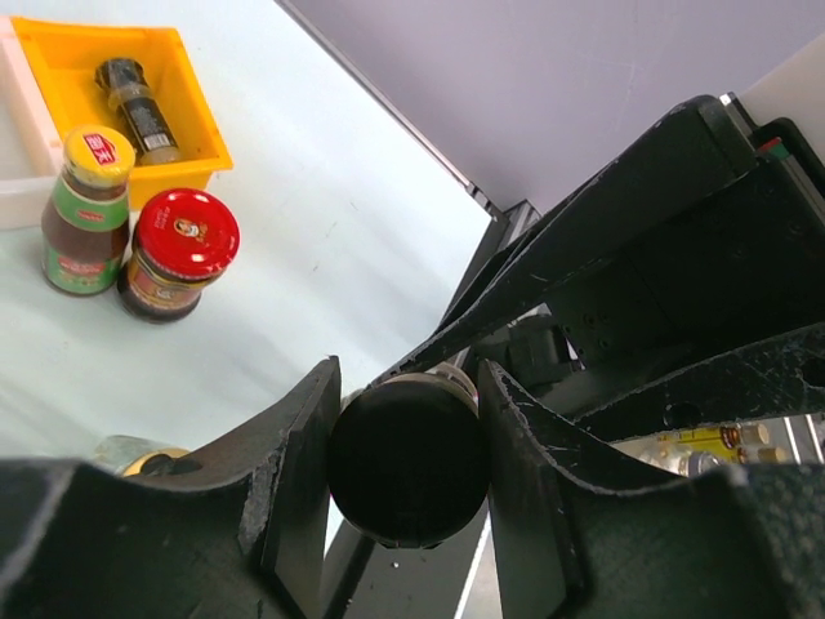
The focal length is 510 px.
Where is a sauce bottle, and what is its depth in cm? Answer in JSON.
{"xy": [84, 213], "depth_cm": 31.0}
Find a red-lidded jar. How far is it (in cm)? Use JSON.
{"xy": [181, 253], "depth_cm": 33.9}
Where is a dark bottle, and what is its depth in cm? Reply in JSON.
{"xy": [141, 106], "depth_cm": 45.0}
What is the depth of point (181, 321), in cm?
45.3
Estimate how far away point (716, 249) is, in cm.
13.6
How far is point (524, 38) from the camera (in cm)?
63.6
